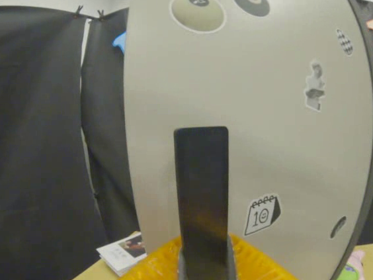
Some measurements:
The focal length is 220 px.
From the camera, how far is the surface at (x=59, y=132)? 81.4 centimetres
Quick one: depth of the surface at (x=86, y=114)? 91.1 centimetres
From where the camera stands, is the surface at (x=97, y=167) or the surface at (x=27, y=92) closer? The surface at (x=27, y=92)
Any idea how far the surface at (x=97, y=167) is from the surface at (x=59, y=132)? 25.6 centimetres
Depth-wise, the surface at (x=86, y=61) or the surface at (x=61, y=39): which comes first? The surface at (x=61, y=39)
